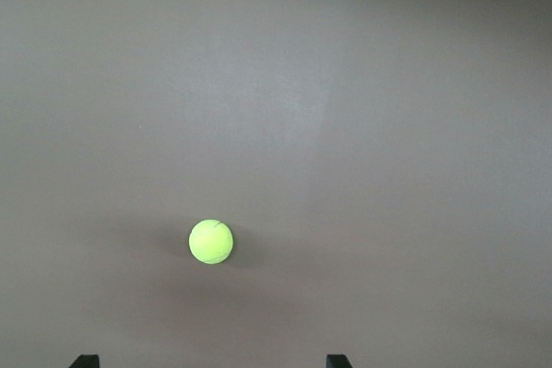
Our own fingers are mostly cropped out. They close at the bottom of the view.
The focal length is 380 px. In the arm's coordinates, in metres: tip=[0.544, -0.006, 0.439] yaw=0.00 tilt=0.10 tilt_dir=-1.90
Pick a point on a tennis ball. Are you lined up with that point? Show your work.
Tennis ball: at (210, 236)
Going straight down, the gripper lands at: (241, 203)
Gap right in the picture ≈ -0.045 m
Gap up in the picture ≈ -0.040 m
Picture right, in the arm's axes = (cos(yaw), sin(yaw)) = (cos(0.00), sin(0.00)) = (1.000, 0.000)
Picture up, in the arm's axes = (-sin(yaw), cos(yaw)) = (0.000, 1.000)
Move = gap right · picture right + gap up · picture up = -0.045 · (1.000, 0.000) + (-0.040) · (0.000, 1.000) = (-0.045, -0.040) m
New position = tip + move = (0.544, -0.006) + (-0.045, -0.040) = (0.499, -0.046) m
Length of the move = √((-0.045)² + (-0.040)²) = 0.060 m
Lined up (within 0.02 m)? 0.060 ≥ 0.02, so no
